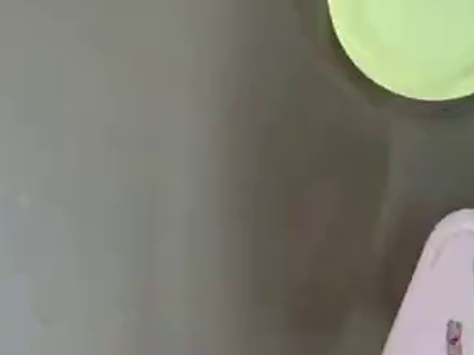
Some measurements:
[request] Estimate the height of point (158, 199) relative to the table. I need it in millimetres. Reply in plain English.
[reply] It's 0 mm up.
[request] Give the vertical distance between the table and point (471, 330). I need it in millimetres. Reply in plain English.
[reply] Its height is 220 mm.
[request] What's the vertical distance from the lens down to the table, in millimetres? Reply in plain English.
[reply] It's 545 mm up.
